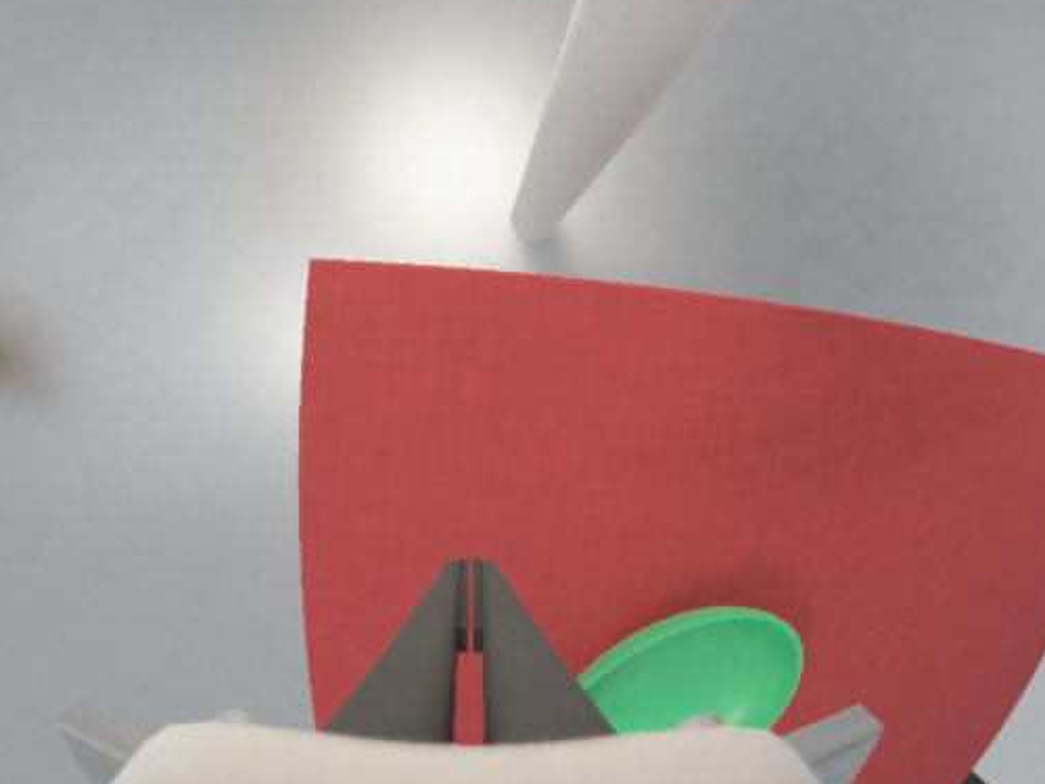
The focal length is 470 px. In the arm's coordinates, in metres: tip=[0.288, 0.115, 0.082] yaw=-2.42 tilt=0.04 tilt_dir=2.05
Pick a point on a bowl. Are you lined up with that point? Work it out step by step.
Bowl: at (699, 672)
Spot straight below the gripper: (473, 470)
Offset right in the image ≈ 0.107 m
Offset up in the image ≈ -0.107 m
Image right, in the arm's axes = (cos(yaw), sin(yaw)) = (cos(-2.42), sin(-2.42)) = (-0.751, -0.661)
Image up, in the arm's axes = (-sin(yaw), cos(yaw)) = (0.661, -0.751)
Move = offset right × image right + offset up × image up = 0.107 × (-0.751, -0.661) + (-0.107) × (0.661, -0.751) = (-0.151, 0.010) m
New position = tip + move = (0.288, 0.115) + (-0.151, 0.010) = (0.137, 0.125) m
Length of the move = √((-0.151)² + 0.010²) = 0.151 m
Lined up (within 0.02 m)? 0.151 ≥ 0.02, so no
